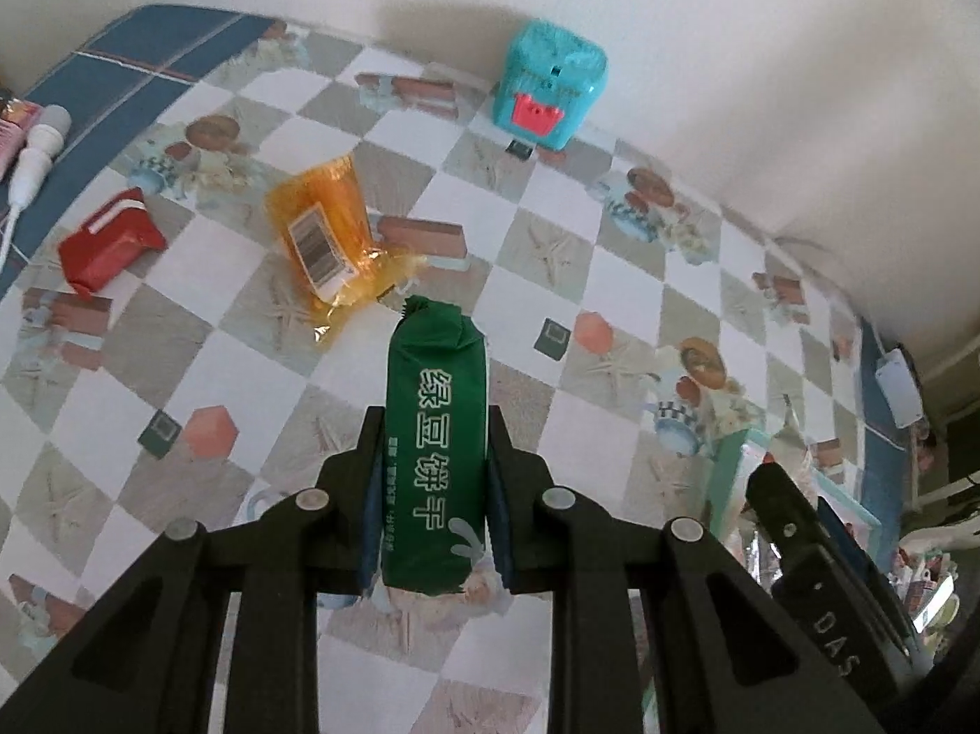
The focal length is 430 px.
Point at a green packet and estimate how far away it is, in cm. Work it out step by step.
Pixel: (436, 414)
Edge pixels: (386, 444), (485, 446)
Apparent size = sqrt((485 - 386)^2 + (446 - 444)^2) = 99 px
Real size ≈ 2.3 cm
Distance = focal length * real size / apparent size = 430 * 2.3 / 99 = 10.0 cm
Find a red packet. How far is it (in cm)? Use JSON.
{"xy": [121, 231], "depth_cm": 21.7}
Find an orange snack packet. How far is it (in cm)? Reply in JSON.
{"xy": [319, 215], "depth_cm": 22.3}
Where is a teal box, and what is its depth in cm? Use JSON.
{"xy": [556, 73], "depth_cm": 27.9}
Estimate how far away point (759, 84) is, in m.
0.26
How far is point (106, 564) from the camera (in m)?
0.15
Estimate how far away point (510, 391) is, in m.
0.25
